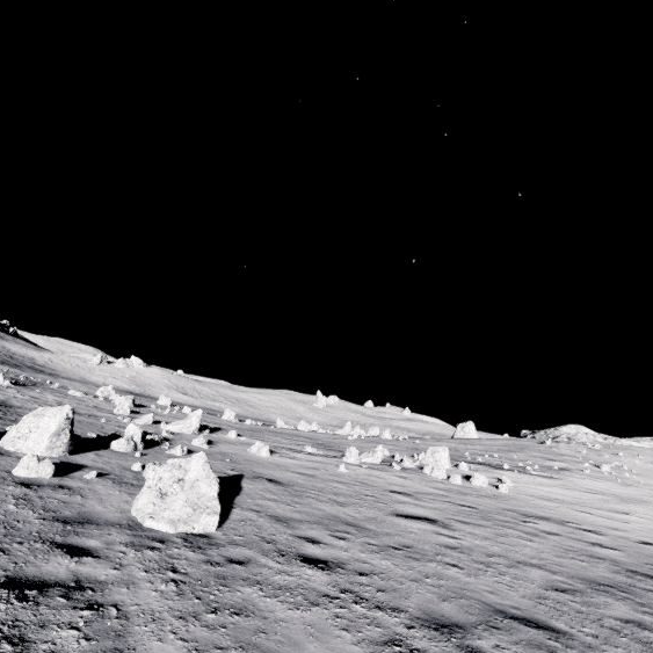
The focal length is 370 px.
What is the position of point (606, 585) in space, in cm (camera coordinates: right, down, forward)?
(605, 564, 841)

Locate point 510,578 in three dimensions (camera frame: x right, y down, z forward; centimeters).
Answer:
(369, 508, 770)

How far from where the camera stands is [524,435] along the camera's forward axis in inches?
2145

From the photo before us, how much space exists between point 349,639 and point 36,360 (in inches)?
3158

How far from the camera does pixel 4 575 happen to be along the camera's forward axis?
4.14 meters

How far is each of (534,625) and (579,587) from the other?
3069 millimetres

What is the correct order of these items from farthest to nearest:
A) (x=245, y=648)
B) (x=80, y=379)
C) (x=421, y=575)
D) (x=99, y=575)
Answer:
(x=80, y=379) > (x=421, y=575) > (x=99, y=575) > (x=245, y=648)

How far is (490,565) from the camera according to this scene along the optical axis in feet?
26.9

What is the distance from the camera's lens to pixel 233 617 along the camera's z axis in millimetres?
4367

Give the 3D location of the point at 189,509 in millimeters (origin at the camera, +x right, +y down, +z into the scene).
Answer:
(-2648, 3536, 7072)

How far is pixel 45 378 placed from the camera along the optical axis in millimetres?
37868

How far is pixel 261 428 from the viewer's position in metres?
30.3

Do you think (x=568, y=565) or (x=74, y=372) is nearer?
(x=568, y=565)

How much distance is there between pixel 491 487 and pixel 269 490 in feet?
39.9

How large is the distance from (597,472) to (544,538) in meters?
22.7

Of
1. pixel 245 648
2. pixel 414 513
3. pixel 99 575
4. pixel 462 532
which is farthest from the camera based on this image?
pixel 414 513

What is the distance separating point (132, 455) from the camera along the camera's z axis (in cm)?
1198

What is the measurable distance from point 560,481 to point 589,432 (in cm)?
3167

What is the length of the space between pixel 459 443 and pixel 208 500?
33.4 m

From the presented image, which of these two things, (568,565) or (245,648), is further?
(568,565)

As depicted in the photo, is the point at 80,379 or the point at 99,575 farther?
the point at 80,379

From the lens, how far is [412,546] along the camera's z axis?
8364mm

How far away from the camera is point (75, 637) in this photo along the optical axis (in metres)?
3.47
